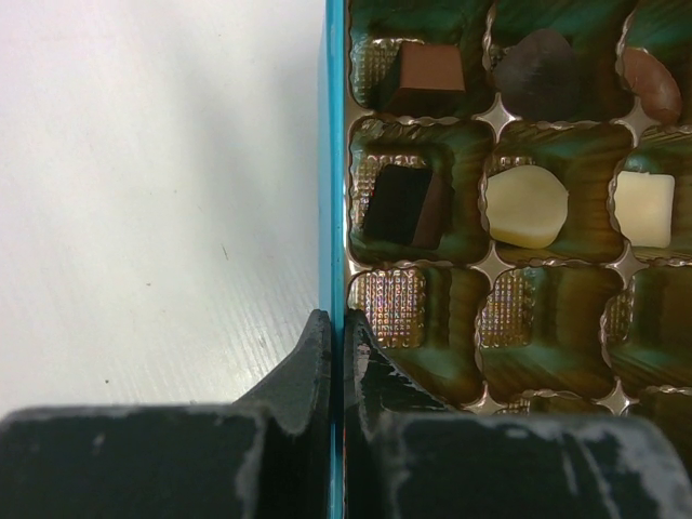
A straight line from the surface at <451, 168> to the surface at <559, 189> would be 0.047 meters long.
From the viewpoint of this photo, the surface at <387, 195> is 0.187 meters away.
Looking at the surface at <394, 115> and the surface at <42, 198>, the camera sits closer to the surface at <394, 115>.
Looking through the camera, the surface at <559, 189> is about 0.195 meters away.
